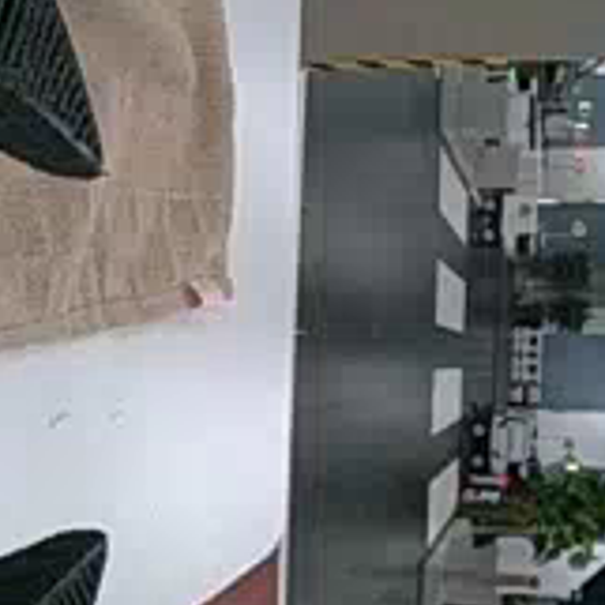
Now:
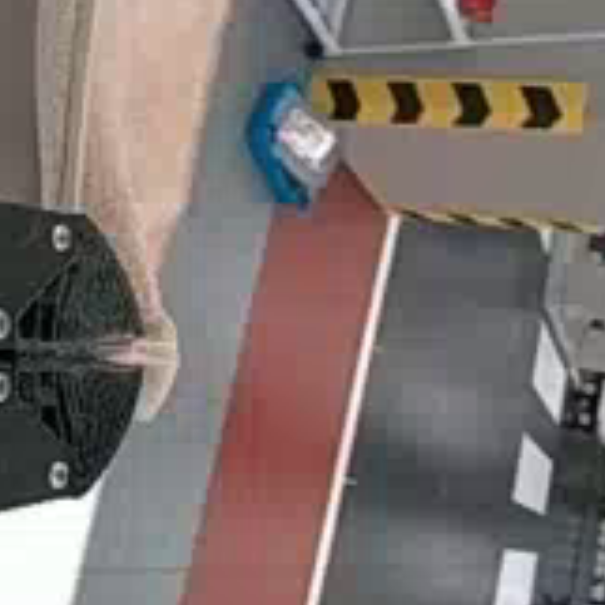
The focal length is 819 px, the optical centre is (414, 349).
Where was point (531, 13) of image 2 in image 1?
out of view
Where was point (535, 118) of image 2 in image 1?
out of view
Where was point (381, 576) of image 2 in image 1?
[337, 413]
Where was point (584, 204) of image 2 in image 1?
[490, 41]
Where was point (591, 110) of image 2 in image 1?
out of view
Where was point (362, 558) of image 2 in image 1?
[319, 399]
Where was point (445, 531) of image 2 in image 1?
[383, 363]
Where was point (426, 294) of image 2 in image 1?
[338, 142]
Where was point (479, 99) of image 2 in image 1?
out of view
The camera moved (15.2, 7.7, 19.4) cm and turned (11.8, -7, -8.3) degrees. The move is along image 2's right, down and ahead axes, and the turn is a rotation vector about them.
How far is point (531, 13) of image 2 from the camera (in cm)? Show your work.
Match in image 1: out of view, so can't triangulate
Depth by eye: about 220.3 cm
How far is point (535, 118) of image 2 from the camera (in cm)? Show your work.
Match in image 1: out of view, so can't triangulate
Depth by eye: about 216.2 cm
